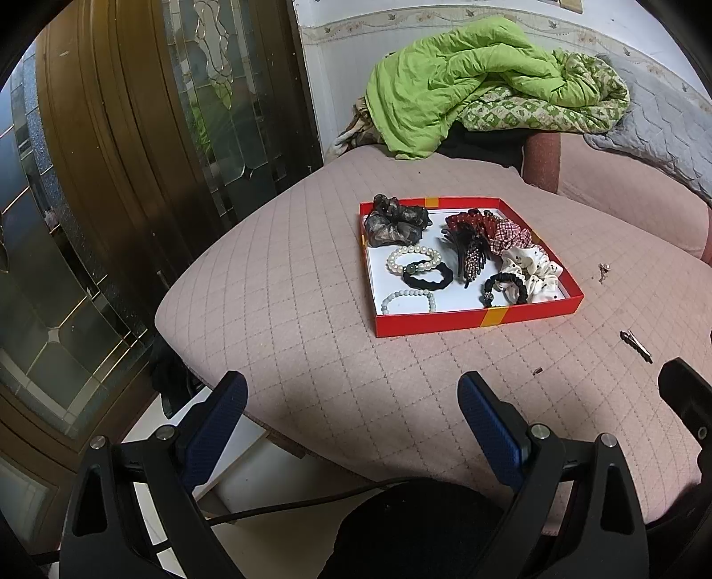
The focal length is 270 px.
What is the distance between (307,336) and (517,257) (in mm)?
260

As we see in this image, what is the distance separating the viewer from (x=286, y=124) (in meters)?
0.907

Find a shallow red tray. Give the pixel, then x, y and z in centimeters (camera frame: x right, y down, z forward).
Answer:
(479, 322), at (12.8, 2.4, 25.9)

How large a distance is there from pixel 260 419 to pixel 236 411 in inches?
6.97

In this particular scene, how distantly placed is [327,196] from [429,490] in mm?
543

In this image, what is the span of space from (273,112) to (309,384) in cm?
101.4

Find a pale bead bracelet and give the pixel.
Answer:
(407,299)

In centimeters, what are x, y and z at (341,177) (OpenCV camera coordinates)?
(-2.8, -29.6, 62.4)

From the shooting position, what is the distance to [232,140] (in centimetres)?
74.8

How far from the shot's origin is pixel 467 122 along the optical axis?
23.63 inches

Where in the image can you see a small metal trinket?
[603, 271]

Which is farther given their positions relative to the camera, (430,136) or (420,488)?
(430,136)

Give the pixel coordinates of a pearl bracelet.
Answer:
(412, 258)

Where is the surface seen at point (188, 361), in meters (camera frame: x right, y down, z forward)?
(-0.231, 0.088, 0.326)

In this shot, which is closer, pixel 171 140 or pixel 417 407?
pixel 417 407

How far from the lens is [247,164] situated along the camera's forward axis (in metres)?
0.839

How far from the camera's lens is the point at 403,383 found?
23.7 cm

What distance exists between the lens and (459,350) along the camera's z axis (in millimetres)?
250

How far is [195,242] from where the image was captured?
0.760m

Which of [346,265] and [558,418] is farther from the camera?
[346,265]

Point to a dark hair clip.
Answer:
(637, 344)

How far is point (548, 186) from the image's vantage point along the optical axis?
1.807 feet
